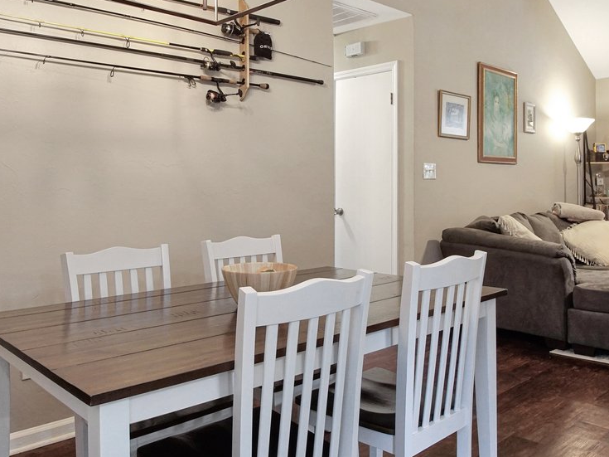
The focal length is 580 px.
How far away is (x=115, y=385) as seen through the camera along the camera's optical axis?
3.73ft

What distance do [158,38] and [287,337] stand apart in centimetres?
184

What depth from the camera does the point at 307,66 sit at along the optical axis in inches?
133

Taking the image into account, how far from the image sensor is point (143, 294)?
6.70 ft

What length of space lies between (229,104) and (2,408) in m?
1.84

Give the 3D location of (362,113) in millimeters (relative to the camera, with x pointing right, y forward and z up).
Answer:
(454, 4475, 908)

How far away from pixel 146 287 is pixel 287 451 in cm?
107

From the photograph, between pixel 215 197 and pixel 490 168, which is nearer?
pixel 215 197

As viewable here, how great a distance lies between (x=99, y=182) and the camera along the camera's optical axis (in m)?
2.54

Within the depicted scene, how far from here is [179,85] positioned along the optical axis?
278 cm

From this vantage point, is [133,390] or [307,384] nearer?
[133,390]

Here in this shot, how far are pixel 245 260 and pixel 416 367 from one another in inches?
41.8

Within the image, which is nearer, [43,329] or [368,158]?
[43,329]

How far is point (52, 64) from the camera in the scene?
2.38m

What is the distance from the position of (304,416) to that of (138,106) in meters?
1.83

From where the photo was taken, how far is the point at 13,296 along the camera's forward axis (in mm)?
2353

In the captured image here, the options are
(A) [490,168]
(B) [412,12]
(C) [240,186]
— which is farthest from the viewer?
(A) [490,168]

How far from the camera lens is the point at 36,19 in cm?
231

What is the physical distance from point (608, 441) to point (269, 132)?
2174 mm

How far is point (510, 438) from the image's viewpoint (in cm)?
256

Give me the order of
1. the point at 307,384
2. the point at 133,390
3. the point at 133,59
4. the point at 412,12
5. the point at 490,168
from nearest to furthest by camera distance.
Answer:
the point at 133,390 < the point at 307,384 < the point at 133,59 < the point at 412,12 < the point at 490,168

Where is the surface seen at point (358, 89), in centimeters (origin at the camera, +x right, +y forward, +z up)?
(43, 452, 111)

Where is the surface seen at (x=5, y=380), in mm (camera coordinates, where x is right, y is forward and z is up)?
(-843, 1642, -424)
